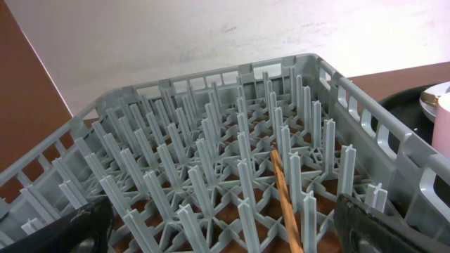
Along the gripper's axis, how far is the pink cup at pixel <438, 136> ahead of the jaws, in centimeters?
About 16.5 cm along the axis.
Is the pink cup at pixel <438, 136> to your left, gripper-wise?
No
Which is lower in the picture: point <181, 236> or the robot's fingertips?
Point <181, 236> is lower in the picture.
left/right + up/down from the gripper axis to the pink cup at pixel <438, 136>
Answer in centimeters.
It's 25.2 cm to the right and 5.6 cm down in the gripper's frame.
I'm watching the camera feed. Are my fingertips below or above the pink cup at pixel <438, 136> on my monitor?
The fingertips appear below the pink cup at pixel <438, 136> in the camera image.
